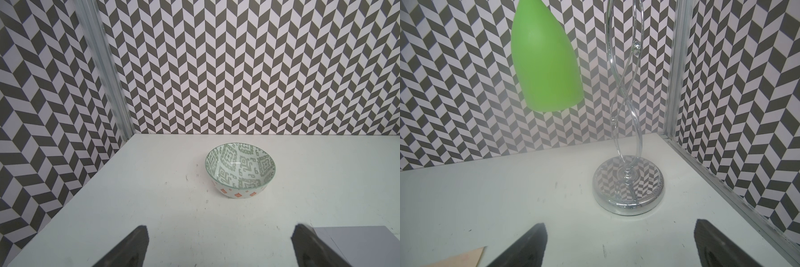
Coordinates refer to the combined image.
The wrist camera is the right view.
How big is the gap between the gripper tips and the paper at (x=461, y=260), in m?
Looks like 0.253 meters.
